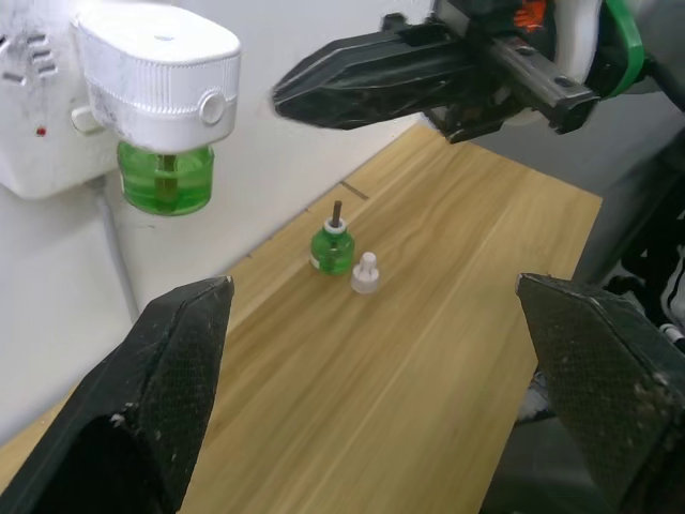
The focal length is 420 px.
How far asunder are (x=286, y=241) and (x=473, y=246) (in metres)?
0.214

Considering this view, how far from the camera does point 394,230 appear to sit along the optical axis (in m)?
0.495

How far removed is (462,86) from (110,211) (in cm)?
22.4

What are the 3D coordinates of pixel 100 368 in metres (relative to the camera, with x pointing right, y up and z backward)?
(-0.037, -0.018, -0.065)

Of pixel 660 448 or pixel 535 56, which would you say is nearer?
pixel 660 448

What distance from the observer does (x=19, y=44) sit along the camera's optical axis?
0.580ft

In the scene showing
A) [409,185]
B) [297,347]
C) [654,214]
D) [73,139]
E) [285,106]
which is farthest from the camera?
[654,214]

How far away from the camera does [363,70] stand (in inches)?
5.46

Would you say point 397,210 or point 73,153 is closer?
point 73,153

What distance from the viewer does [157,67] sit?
15.0cm

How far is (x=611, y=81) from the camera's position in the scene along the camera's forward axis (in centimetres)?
17.5

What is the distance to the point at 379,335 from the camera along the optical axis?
39.3 cm

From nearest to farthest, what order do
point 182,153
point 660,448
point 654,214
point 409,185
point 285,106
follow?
point 660,448 → point 285,106 → point 182,153 → point 409,185 → point 654,214

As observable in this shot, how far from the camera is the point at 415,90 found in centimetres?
14.7

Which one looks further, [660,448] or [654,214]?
[654,214]

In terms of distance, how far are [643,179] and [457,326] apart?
0.715m

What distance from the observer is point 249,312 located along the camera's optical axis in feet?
1.317

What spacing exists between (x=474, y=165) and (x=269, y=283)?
354mm

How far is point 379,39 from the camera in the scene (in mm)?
150

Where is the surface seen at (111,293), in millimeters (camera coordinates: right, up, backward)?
(-170, -31, -312)

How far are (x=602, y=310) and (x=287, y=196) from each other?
407mm

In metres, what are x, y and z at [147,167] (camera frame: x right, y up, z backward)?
(-0.081, 0.035, -0.176)

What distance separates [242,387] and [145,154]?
0.756 ft
